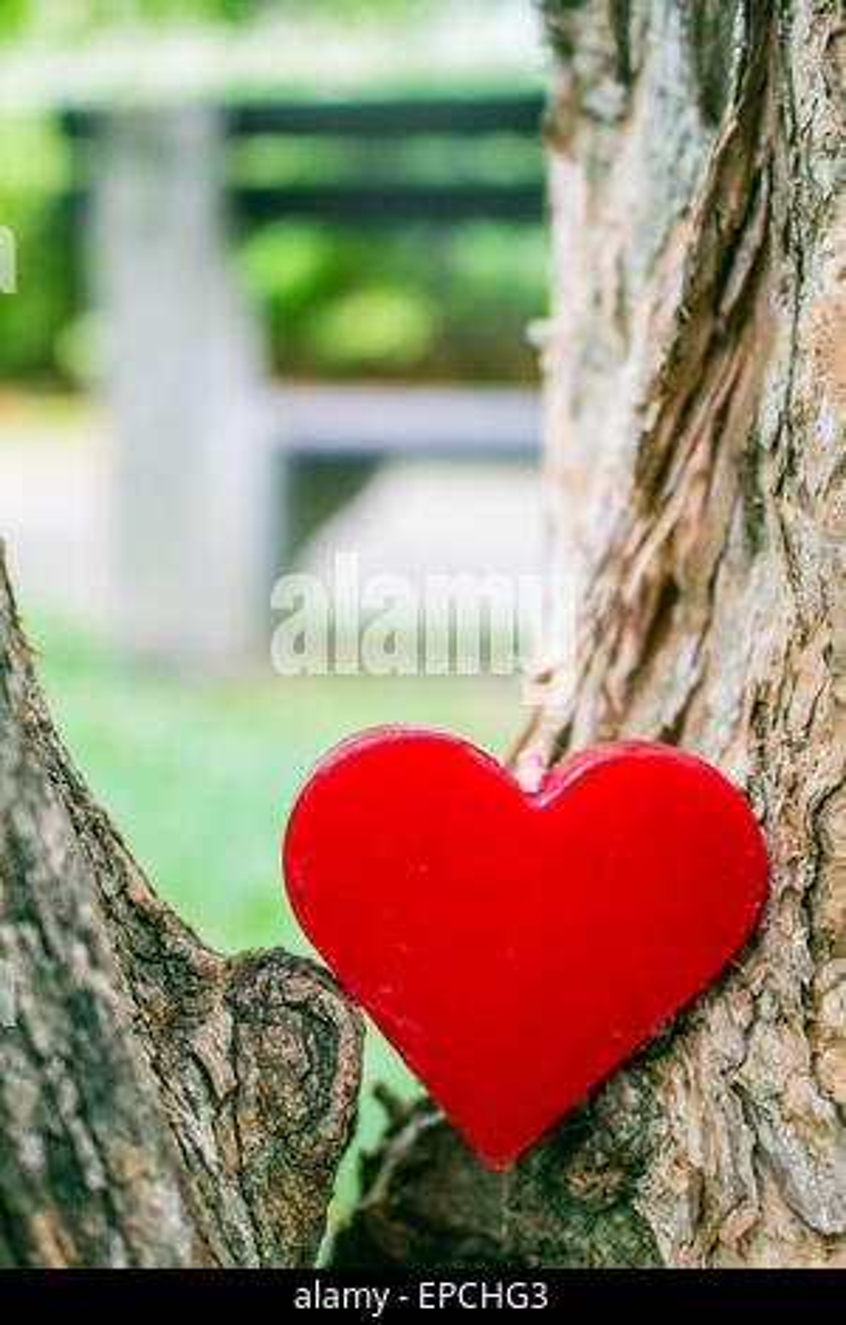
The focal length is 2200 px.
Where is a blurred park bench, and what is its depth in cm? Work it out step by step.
Location: (210, 353)
Edge pixels: (187, 663), (317, 105)
Size in the image = √((317 − 187)² + (663 − 105)²) = 573 px
Physical size ≈ 85.0 cm
Distance from the camera = focal length × physical size ÷ size in the image = 2200 × 85.0 ÷ 573 = 326.4 cm
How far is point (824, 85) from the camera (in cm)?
160.4
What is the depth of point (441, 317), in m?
4.605
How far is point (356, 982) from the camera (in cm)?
165.3
